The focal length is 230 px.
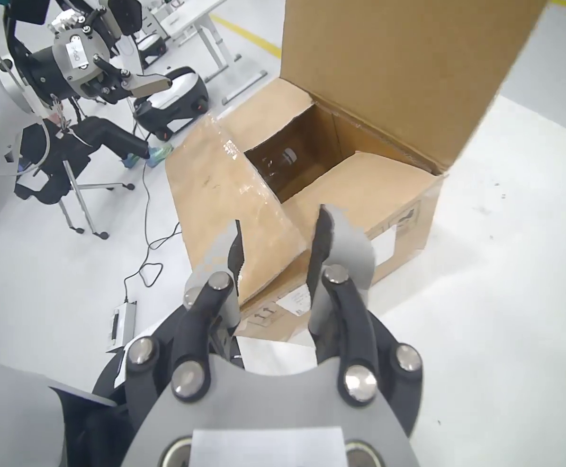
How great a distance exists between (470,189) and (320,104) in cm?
24.5

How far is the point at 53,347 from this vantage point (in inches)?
54.87

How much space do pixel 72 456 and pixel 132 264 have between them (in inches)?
49.07

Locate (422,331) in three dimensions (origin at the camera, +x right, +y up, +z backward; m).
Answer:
(0.166, -0.118, -0.270)

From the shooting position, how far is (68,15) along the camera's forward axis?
0.794 feet

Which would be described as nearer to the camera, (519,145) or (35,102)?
(35,102)

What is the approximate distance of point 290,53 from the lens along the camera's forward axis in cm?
30.6

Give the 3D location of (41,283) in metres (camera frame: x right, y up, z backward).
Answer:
(-2.029, -0.428, -1.760)

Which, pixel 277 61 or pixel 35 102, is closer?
pixel 35 102

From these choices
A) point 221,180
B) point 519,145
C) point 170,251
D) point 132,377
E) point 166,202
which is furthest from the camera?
point 166,202

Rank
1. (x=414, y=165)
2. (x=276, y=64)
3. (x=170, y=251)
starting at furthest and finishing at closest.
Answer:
(x=276, y=64)
(x=170, y=251)
(x=414, y=165)

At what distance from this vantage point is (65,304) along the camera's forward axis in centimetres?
153.9

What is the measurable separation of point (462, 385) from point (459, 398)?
1.4 cm

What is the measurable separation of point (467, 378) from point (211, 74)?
115.41 inches

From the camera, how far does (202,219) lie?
25.7cm

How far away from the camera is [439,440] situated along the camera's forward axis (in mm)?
221

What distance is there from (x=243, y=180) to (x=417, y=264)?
25.1cm

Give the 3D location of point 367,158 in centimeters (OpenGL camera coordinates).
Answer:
(8.9, 8.0, -24.0)

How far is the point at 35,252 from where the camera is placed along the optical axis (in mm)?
2030

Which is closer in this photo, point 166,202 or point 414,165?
point 414,165

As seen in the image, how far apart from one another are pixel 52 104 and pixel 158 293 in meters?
1.226

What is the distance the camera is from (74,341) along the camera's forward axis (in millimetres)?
1352

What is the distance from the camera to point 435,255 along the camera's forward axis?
0.983ft
